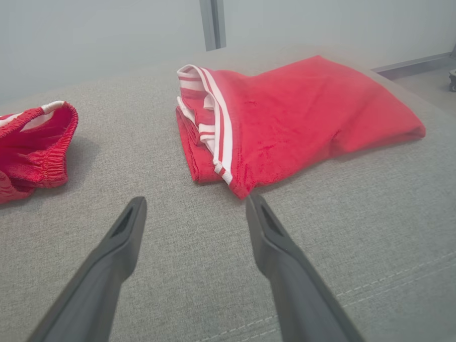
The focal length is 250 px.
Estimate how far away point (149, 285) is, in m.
0.17
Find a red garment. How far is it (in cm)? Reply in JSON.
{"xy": [270, 122], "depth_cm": 22.2}
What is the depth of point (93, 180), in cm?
23.6
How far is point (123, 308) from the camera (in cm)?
16.8
